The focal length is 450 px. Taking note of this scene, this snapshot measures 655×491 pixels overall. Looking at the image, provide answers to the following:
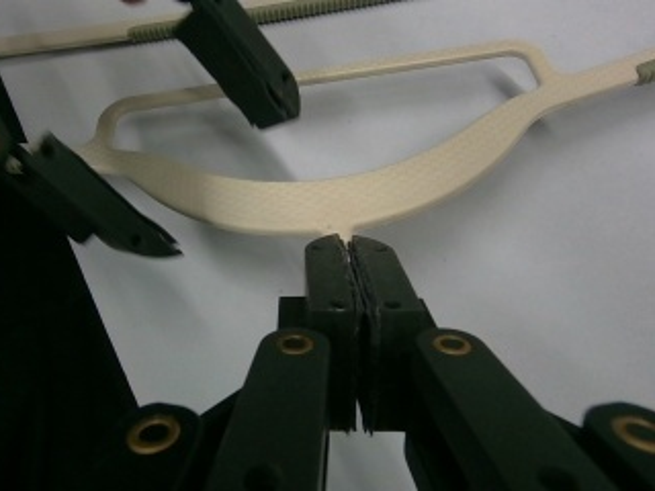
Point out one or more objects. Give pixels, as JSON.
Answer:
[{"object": "hanger", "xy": [385, 189]}]

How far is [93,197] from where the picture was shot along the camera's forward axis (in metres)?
0.095

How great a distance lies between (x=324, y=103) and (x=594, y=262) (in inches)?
4.09

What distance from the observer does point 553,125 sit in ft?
0.512

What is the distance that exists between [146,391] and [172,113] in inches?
4.03

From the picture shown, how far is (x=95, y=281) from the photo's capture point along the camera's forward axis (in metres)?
0.145

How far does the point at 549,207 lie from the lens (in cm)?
14.5

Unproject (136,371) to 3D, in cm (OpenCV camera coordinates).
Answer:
(-5.9, 3.9, 13.4)

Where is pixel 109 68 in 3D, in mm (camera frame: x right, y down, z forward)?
(-90, -73, 179)

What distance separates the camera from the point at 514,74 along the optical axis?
165 millimetres

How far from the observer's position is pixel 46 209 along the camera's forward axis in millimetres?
96

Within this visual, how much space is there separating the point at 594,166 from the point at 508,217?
35 mm

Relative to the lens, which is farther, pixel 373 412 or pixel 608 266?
pixel 608 266

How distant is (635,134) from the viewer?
0.500 ft

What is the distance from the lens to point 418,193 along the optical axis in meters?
0.105

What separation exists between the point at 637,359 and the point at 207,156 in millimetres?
148

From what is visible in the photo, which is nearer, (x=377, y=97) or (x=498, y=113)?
(x=498, y=113)

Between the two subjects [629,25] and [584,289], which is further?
[629,25]
